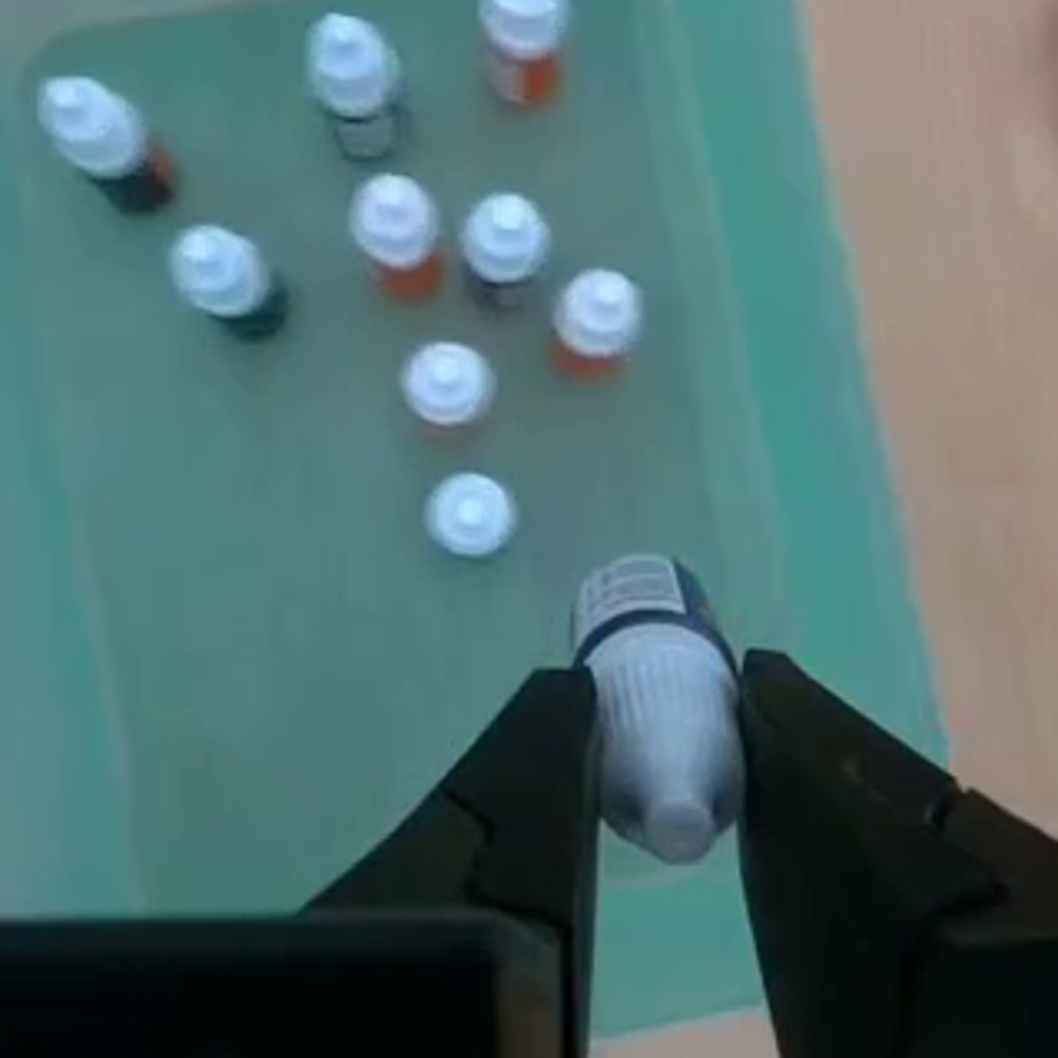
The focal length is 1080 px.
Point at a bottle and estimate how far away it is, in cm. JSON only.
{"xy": [97, 131], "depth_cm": 22.7}
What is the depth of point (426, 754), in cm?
26.2
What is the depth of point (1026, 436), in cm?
27.2
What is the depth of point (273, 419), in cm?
26.6
